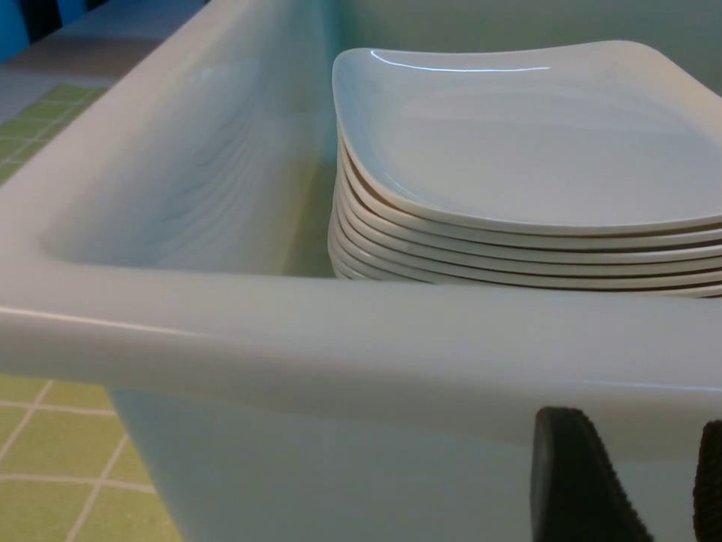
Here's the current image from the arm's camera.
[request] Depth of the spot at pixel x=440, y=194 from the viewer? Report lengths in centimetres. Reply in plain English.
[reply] Looking through the camera, the spot at pixel x=440, y=194 is about 31.9 centimetres away.
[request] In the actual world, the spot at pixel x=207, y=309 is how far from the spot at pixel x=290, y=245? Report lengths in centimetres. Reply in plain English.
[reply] The spot at pixel x=207, y=309 and the spot at pixel x=290, y=245 are 24.9 centimetres apart.
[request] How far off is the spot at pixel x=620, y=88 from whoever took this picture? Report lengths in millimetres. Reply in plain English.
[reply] From the lens, the spot at pixel x=620, y=88 is about 421 millimetres away.
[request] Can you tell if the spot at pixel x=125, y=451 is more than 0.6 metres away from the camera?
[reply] No
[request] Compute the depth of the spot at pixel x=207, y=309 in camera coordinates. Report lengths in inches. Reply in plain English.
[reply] Relative to the camera, the spot at pixel x=207, y=309 sits at a depth of 5.6 inches.
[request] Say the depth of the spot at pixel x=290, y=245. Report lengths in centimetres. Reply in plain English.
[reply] The camera sees the spot at pixel x=290, y=245 at a depth of 39.1 centimetres.
